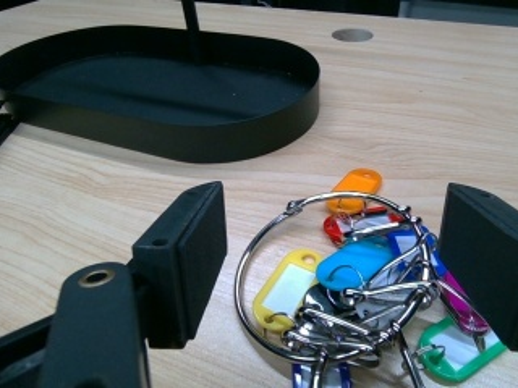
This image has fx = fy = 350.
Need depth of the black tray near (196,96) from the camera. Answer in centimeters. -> 30.7 cm.
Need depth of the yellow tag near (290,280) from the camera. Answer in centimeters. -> 16.2 cm.
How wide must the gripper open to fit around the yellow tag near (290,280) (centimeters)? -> 1.7 cm.
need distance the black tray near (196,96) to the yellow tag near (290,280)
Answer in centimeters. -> 21.1 cm.
